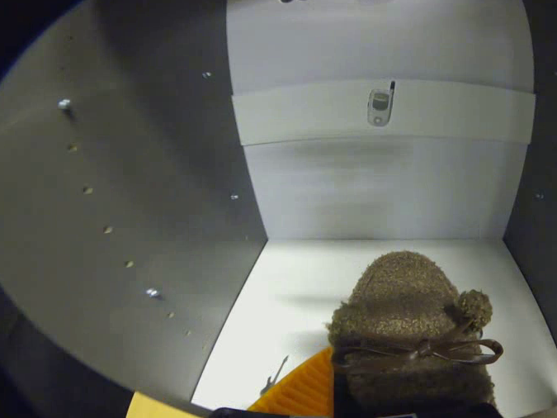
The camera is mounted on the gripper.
The white smooth shelf floor at <298, 296> is at a depth of 27.8 centimeters.
In terms of distance to the camera, between the point at <127, 206> and the point at <508, 198> the larger belongs to the point at <508, 198>.
The white back panel at <381, 188> has a depth from the camera of 30.0 centimeters.
The range from the camera to the point at <233, 161> is 30.6 centimeters.
Between the point at <474, 239> and the point at <550, 236>, the one lying at greater depth is the point at <474, 239>.
The distance of the white back panel at <381, 188> from the point at <508, 198> is about 17.1 centimeters.
The distance from the camera to the point at <252, 55> is 26.1 centimeters.
